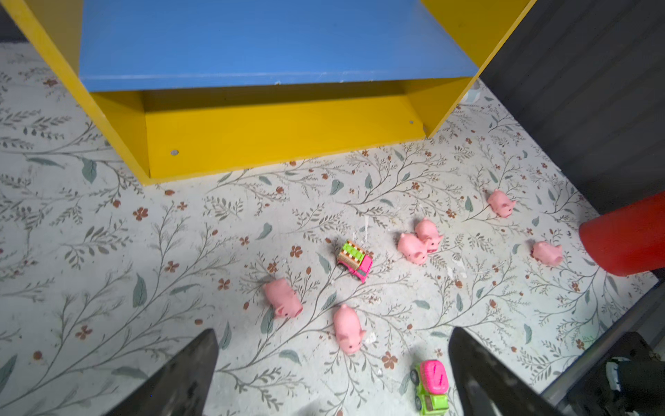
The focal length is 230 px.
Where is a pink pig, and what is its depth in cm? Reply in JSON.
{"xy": [349, 334], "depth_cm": 26.0}
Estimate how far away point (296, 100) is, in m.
0.428
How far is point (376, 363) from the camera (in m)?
0.276
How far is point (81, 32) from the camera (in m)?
0.211
